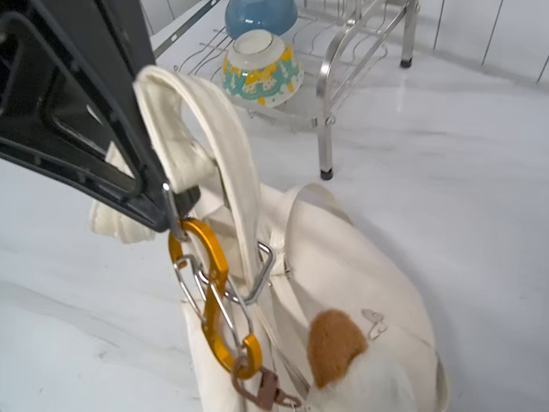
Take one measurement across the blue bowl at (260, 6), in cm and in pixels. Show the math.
Actual size ≈ 10.7 cm
Edges: (224, 11), (295, 5)
Size in the image = √((295 − 224)² + (11 − 5)²) = 71 px
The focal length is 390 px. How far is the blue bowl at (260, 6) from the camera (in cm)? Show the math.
Depth = focal length × actual size ÷ size in the image = 390 × 10.7 ÷ 71 = 58.8 cm
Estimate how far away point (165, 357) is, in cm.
41.3
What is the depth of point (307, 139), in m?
0.54
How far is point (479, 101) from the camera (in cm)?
51.4
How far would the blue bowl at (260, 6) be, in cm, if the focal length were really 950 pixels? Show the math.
Depth = focal length × actual size ÷ size in the image = 950 × 10.7 ÷ 71 = 143.2 cm
